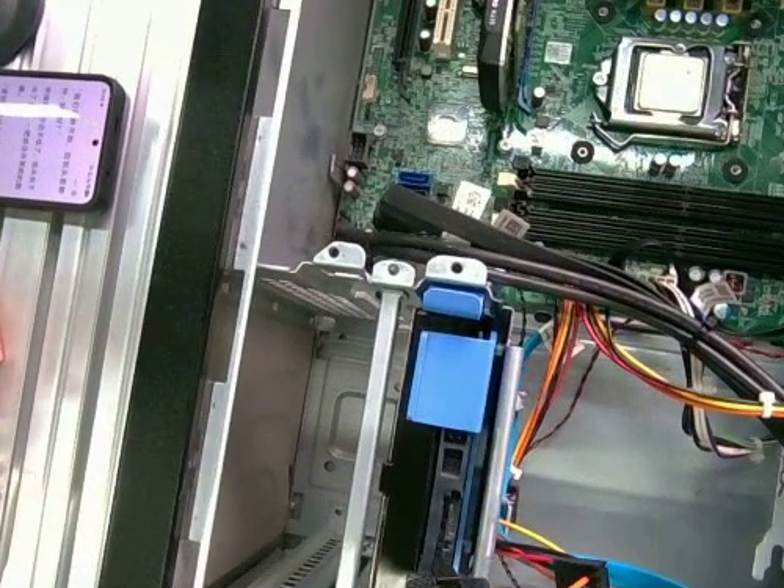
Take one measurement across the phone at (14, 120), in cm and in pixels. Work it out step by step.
Actual size: about 7.9 cm
Endpoints: (11, 204), (17, 71)
Size in pixels = sqrt((17 - 11)^2 + (204 - 71)^2) = 133 px
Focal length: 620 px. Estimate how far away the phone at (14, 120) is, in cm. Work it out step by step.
Depth = focal length * actual size / size in pixels = 620 * 7.9 / 133 = 36.8 cm
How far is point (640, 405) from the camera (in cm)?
32.0
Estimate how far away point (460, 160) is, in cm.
32.1
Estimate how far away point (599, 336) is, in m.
0.249
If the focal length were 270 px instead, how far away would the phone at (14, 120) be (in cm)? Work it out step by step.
Depth = focal length * actual size / size in pixels = 270 * 7.9 / 133 = 16.0 cm
